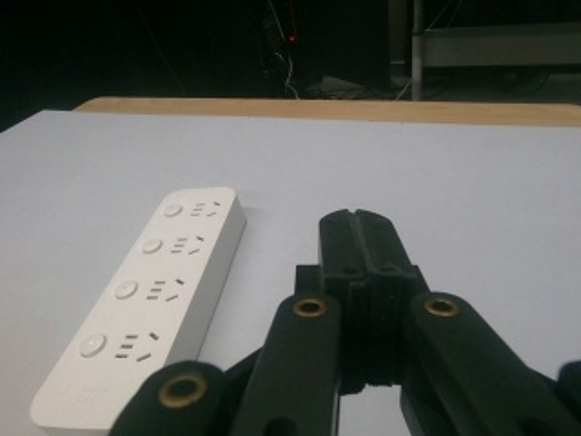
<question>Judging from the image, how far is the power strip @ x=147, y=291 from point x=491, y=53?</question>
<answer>around 1.797 metres</answer>
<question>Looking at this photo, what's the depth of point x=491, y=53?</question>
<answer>around 1.609 metres</answer>
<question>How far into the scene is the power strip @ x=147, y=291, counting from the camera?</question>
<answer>around 0.269 metres</answer>
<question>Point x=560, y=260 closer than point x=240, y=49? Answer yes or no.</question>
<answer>yes</answer>
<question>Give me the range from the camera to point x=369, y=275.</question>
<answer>around 0.077 metres</answer>
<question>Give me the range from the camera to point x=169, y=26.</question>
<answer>around 1.594 metres</answer>
